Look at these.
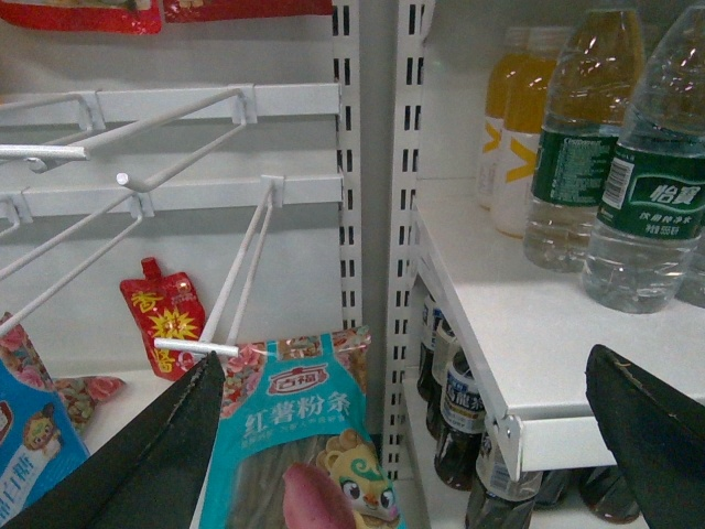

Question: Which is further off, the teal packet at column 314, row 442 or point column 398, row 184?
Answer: point column 398, row 184

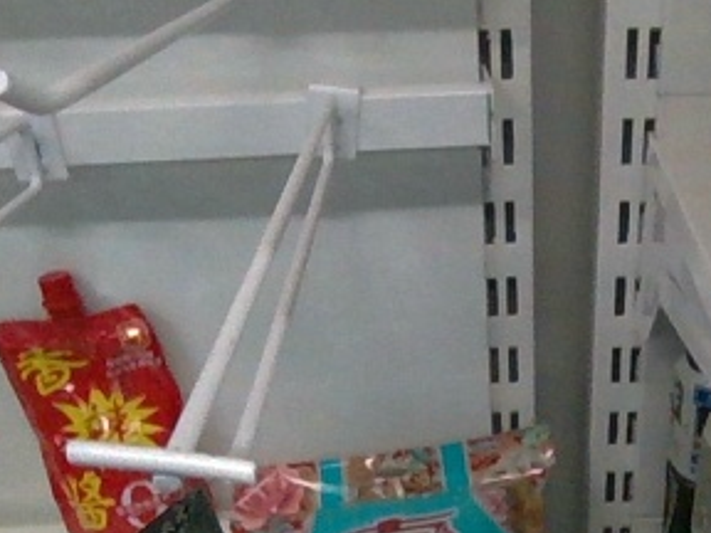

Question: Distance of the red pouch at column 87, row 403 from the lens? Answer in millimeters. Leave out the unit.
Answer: 606

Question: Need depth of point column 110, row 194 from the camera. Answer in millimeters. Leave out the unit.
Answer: 554

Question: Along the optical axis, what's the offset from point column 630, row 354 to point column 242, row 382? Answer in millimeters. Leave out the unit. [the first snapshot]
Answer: 294

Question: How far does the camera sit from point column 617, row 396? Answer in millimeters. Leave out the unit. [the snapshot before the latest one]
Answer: 90

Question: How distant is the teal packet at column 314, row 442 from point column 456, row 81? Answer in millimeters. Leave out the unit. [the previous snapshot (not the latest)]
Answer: 417

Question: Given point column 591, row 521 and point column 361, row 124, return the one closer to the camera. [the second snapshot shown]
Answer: point column 361, row 124

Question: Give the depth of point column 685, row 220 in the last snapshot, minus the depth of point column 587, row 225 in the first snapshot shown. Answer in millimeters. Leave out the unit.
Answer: 80

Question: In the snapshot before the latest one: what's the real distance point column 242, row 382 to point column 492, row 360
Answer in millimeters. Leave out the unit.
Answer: 394

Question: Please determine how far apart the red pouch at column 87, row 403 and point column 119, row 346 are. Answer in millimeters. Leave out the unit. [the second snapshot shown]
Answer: 44

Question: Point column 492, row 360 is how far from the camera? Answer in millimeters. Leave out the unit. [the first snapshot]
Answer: 282

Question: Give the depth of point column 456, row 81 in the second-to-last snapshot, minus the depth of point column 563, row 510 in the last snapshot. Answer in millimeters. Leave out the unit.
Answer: -188

